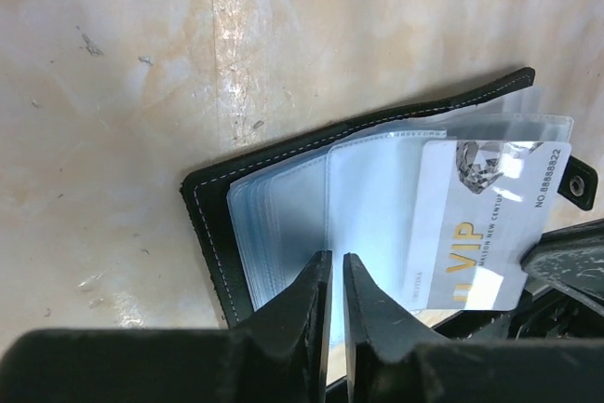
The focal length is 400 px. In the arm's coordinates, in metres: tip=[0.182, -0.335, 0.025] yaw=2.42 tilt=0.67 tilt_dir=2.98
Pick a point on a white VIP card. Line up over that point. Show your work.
White VIP card: at (489, 181)
Where the gripper would land: (329, 260)
Gap right in the image ≈ 0.061 m
Gap up in the image ≈ 0.024 m
Image right, in the arm's axes = (cos(yaw), sin(yaw)) = (cos(2.42), sin(2.42)) = (-0.751, 0.661)
Image up, in the arm's axes = (-sin(yaw), cos(yaw)) = (-0.661, -0.751)
Move = gap right × image right + gap up × image up = 0.061 × (-0.751, 0.661) + 0.024 × (-0.661, -0.751) = (-0.062, 0.022) m
Goal = tip + move = (0.182, -0.335) + (-0.062, 0.022) = (0.120, -0.313) m
Distance to move = √((-0.062)² + 0.022²) = 0.066 m
Lined up already (within 0.02 m)? 0.066 ≥ 0.02, so no
